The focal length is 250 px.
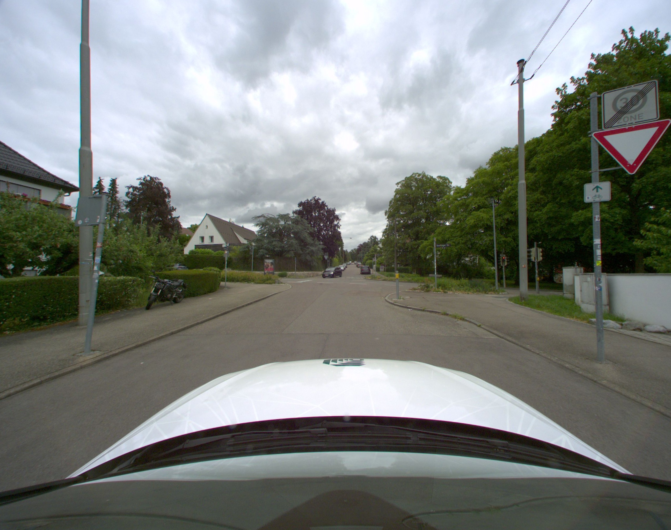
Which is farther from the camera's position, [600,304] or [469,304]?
[469,304]

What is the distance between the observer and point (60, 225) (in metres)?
8.32

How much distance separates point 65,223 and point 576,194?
23802mm

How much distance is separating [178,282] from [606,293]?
1406 cm

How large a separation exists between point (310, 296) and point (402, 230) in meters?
30.9

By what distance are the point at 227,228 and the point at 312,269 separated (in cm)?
2246

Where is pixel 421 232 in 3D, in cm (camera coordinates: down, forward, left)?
(-509, 4156, -1338)

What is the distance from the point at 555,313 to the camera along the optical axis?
7282mm

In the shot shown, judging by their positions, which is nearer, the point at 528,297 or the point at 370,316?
the point at 370,316

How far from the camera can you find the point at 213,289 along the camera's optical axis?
1413cm

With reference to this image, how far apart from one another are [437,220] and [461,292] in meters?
24.9

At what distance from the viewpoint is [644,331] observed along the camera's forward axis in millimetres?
5255

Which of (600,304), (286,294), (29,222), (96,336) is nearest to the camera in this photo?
(96,336)

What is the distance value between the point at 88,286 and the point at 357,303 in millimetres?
7992

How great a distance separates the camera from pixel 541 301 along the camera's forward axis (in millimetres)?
8478

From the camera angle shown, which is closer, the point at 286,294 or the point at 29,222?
the point at 29,222

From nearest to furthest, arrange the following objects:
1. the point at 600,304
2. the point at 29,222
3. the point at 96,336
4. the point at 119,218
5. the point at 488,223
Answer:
1. the point at 96,336
2. the point at 600,304
3. the point at 29,222
4. the point at 488,223
5. the point at 119,218

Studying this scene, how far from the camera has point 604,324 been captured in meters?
5.78

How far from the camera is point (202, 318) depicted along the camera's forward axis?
7.42 m

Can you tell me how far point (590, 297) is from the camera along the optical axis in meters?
7.01

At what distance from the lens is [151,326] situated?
635 centimetres

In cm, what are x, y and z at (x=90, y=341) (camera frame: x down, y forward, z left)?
(156, 510, 507)

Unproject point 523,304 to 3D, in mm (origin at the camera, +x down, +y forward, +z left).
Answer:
(1435, 8816, -6428)
